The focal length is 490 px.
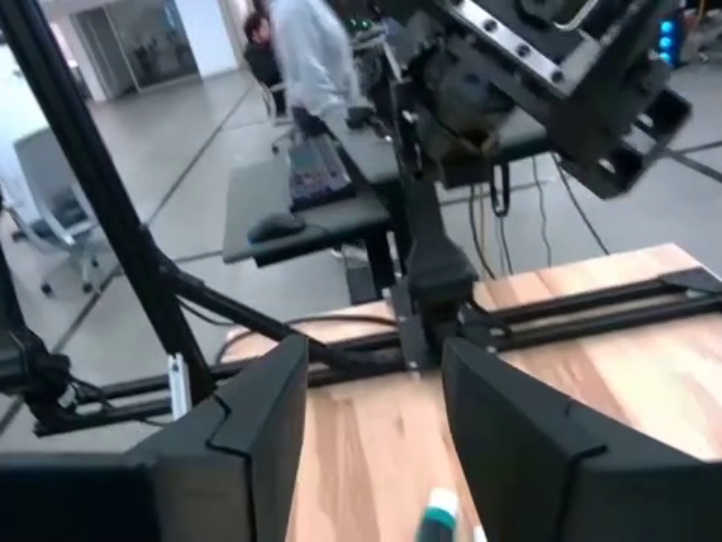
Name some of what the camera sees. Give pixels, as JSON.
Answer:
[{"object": "person", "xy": [306, 60]}]

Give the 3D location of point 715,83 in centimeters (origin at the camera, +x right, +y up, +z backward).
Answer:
(263.6, 139.7, -380.0)

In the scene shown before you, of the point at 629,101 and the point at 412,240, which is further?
the point at 412,240

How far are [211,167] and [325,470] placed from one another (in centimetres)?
406.8

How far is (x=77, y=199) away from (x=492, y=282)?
2928 millimetres

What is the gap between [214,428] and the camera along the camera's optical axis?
6.3 centimetres

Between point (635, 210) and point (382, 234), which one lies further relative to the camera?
point (635, 210)

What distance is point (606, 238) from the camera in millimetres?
2395

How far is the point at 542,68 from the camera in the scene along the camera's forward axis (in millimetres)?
241

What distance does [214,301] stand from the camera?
622 mm

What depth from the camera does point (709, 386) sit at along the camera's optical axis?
58.6 cm

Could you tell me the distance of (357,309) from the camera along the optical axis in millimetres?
840

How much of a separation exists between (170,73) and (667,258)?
607.9 centimetres

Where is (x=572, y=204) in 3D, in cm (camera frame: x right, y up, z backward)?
(115.6, 36.7, -275.5)

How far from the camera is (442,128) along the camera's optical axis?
33.0cm

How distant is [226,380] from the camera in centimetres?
74.1

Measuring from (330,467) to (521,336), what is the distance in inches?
12.54

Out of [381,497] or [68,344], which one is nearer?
[381,497]
